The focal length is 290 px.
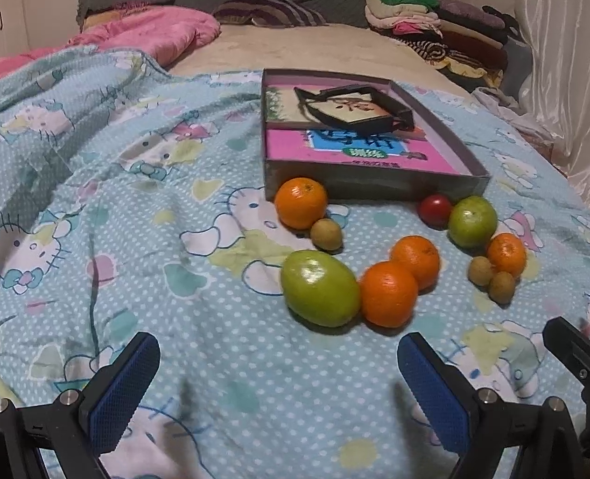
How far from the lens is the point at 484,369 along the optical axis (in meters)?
0.141

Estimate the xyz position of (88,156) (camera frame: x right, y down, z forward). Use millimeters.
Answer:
(-242, -102, 265)

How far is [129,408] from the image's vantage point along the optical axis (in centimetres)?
7.0

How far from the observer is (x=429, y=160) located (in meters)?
0.302

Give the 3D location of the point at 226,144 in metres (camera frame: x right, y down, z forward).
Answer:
(-0.070, -0.098, 0.277)

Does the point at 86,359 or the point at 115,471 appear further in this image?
the point at 86,359

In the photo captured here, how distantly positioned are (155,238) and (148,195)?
0.195 ft

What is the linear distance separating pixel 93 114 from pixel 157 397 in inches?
14.02

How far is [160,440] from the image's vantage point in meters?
0.101

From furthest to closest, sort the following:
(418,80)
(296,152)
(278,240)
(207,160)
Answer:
(418,80) > (296,152) > (207,160) > (278,240)

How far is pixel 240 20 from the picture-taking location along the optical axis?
3.940 ft

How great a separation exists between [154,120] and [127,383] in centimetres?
34.8

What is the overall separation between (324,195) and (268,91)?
25.9 cm

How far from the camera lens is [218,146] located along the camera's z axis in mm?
274

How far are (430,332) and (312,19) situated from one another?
1.673 meters

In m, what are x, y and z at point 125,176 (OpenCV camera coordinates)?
(-0.162, -0.063, 0.237)

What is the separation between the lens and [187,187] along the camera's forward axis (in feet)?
0.777

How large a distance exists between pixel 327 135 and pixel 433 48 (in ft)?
4.969

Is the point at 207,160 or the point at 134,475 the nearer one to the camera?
the point at 134,475

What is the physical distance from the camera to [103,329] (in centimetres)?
14.2

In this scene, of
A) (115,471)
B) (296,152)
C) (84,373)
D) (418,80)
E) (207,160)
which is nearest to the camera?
(115,471)

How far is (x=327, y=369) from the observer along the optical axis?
0.140 meters

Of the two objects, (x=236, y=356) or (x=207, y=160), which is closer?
(x=236, y=356)
